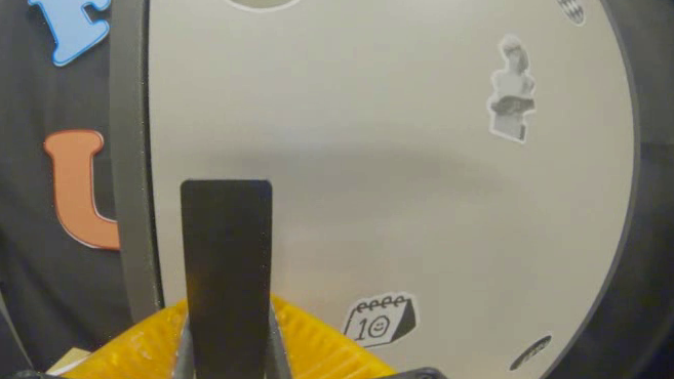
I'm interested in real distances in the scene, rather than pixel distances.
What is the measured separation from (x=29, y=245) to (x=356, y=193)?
0.957 meters

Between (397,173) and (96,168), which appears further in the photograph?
(96,168)

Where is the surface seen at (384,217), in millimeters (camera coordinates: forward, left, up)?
(177, -26, -17)

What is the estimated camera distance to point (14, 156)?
0.571 m

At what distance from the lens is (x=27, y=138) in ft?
1.912

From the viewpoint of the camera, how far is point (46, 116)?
1.966ft

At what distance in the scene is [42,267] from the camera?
2.040 ft

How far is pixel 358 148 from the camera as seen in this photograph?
6.63 inches

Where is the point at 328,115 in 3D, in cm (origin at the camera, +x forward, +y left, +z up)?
(16.3, 0.3, 4.2)

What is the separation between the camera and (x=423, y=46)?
170 millimetres

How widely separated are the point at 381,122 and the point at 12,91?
1.025m

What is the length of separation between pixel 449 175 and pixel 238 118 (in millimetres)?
122

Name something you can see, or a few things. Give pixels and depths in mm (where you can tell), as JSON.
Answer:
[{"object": "white shoe cabinet door", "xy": [373, 136], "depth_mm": 170}, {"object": "black upright handle", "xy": [226, 280]}]

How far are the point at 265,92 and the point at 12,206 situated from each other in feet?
3.094

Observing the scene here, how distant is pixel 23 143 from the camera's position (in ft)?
1.899

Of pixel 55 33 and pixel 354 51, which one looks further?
pixel 55 33

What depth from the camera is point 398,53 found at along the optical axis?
0.167m
